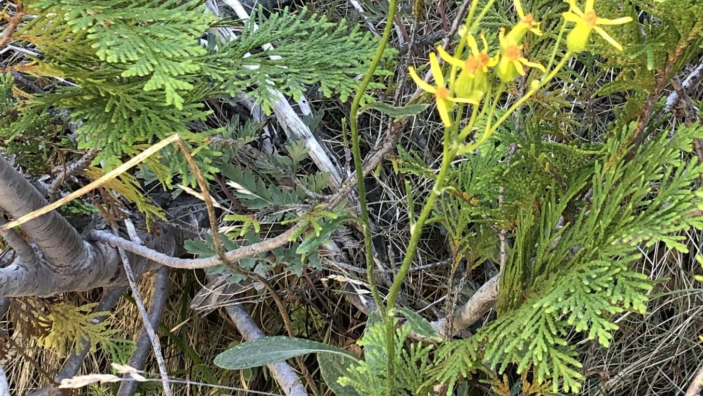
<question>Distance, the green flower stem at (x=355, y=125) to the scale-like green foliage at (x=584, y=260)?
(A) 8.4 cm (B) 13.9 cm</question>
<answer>A</answer>
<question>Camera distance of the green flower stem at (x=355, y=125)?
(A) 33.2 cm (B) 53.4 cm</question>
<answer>A</answer>
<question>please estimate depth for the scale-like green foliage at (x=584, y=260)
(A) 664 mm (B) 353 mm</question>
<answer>B</answer>
